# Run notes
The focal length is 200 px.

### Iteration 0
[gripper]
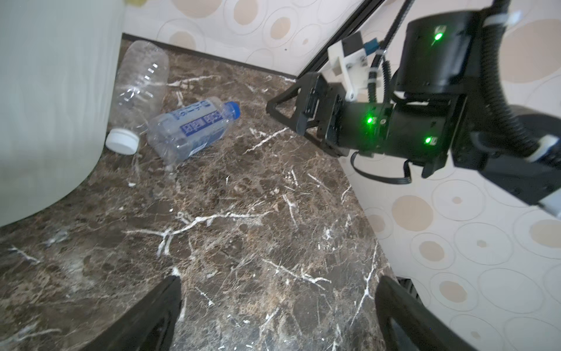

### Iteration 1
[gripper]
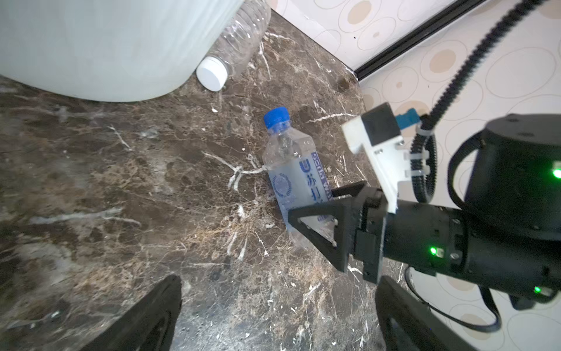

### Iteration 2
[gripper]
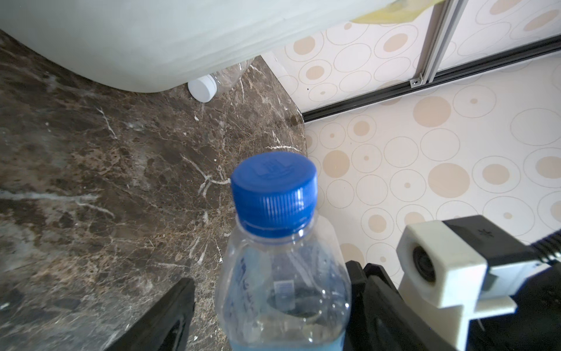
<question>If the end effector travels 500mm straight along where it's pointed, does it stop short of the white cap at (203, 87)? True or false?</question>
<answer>false</answer>
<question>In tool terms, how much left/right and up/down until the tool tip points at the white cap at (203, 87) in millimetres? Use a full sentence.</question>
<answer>Lining up the fingers on the white cap at (203, 87) means moving them 90mm left and 70mm up.</answer>
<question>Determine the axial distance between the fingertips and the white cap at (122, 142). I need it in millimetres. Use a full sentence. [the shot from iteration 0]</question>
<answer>In the gripper's forward direction, the gap from the tips to the white cap at (122, 142) measures 175mm.</answer>
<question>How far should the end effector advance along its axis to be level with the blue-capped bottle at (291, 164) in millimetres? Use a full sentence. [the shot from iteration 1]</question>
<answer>The axial distance from the jaws to the blue-capped bottle at (291, 164) is 147mm.</answer>
